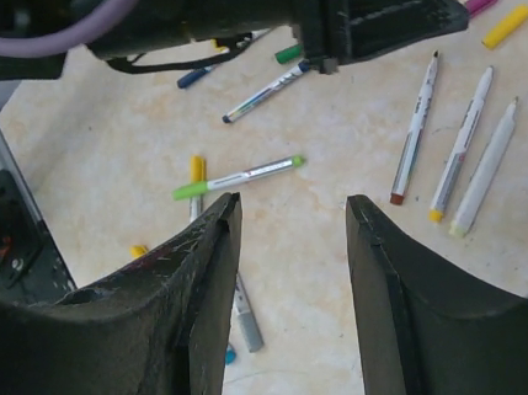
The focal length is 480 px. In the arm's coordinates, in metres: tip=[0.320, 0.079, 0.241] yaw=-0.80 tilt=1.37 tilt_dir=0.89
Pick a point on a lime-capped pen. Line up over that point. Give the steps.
Lime-capped pen: at (275, 167)
Going straight down, the gripper lands at: (466, 298)
Gap right in the image ≈ -0.157 m
Gap up in the image ≈ 0.127 m
Image right, in the arm's axes = (cos(yaw), sin(yaw)) = (cos(-0.80), sin(-0.80)) = (0.697, -0.717)
Image up, in the arm's axes = (-sin(yaw), cos(yaw)) = (0.717, 0.697)
Move = gap right × image right + gap up × image up = -0.157 × (0.697, -0.717) + 0.127 × (0.717, 0.697) = (-0.018, 0.201) m
Goal = tip + move = (0.320, 0.079) + (-0.018, 0.201) = (0.302, 0.280) m
Distance to move = √((-0.018)² + 0.201²) = 0.202 m
Lined up to begin with (within 0.02 m)? 0.202 ≥ 0.02, so no
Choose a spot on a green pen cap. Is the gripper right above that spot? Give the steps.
Green pen cap: at (288, 54)
Going straight down, the gripper lands at: (466, 298)
Gap right in the image ≈ -0.142 m
Gap up in the image ≈ 0.248 m
Image right, in the arm's axes = (cos(yaw), sin(yaw)) = (cos(-0.80), sin(-0.80)) = (0.697, -0.717)
Image up, in the arm's axes = (-sin(yaw), cos(yaw)) = (0.717, 0.697)
Move = gap right × image right + gap up × image up = -0.142 × (0.697, -0.717) + 0.248 × (0.717, 0.697) = (0.079, 0.275) m
Goal = tip + move = (0.320, 0.079) + (0.079, 0.275) = (0.399, 0.354) m
Distance to move = √(0.079² + 0.275²) = 0.286 m
Lined up (within 0.02 m)? 0.286 ≥ 0.02, so no
